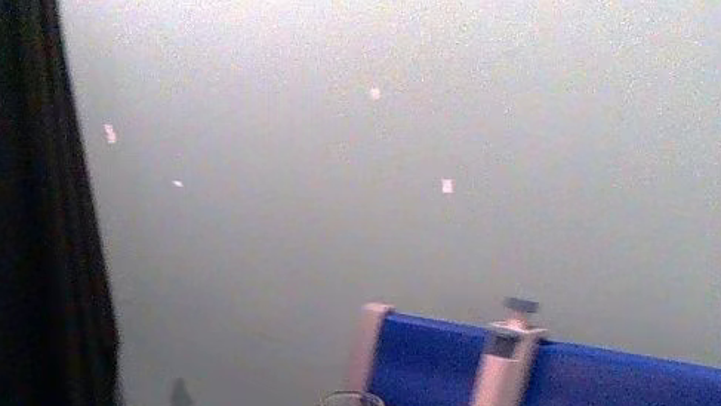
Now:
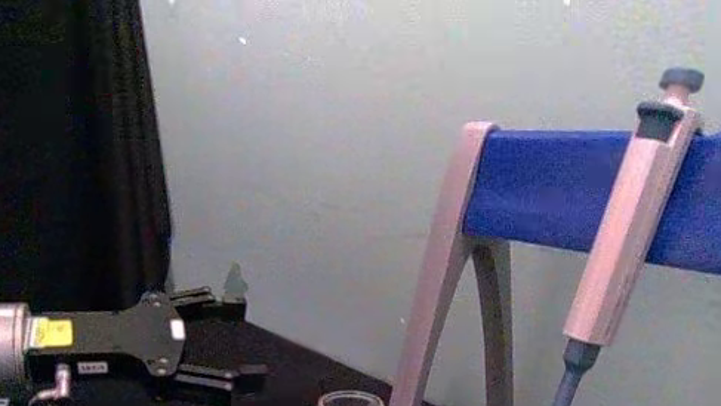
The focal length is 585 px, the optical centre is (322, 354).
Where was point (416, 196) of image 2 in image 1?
[338, 334]
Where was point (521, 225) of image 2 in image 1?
[414, 400]
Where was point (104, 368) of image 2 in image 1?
out of view
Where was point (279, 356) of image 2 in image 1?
out of view
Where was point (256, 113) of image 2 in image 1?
[193, 247]
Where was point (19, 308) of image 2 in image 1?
out of view
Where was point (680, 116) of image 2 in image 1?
[520, 337]
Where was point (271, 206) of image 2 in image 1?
[211, 331]
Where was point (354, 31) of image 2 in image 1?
[275, 189]
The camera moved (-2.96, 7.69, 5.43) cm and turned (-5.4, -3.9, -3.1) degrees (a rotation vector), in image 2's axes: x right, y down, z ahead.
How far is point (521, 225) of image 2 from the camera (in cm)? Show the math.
Same point in image 1: (414, 400)
Lens distortion: small
Corrected for the turn = (414, 400) rotated by (5.4, 3.9, 3.1) degrees = (454, 351)
Disparity in y = 351 - 225 = 126 px
Pixels from centre = 351 - 354 = -3 px
Depth = (focal length · move down - pixels from centre · move ahead) / disparity = (585 · 7.69 - (-3) · 5.43) / 126 = (4498.65 - (-16.29)) / 126 = 4514.94 / 126 = 35.8 cm
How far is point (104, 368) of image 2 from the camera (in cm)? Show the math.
Same point in image 1: out of view, so can't triangulate
Estimated depth ≈ 37.5 cm
